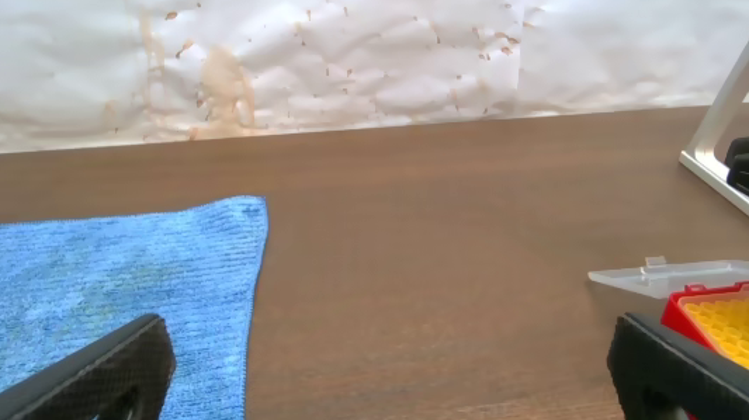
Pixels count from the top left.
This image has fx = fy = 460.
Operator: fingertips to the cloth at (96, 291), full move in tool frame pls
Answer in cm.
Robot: 23.2 to the left, 16.3 down and 18.7 forward
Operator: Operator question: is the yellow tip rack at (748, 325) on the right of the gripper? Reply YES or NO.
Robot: YES.
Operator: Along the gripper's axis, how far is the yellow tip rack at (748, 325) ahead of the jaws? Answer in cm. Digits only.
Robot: 12.3
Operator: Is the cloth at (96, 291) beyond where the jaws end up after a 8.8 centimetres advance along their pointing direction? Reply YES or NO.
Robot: YES.
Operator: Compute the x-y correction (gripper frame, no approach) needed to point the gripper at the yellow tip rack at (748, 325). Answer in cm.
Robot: 19.0 to the right and 10.7 down
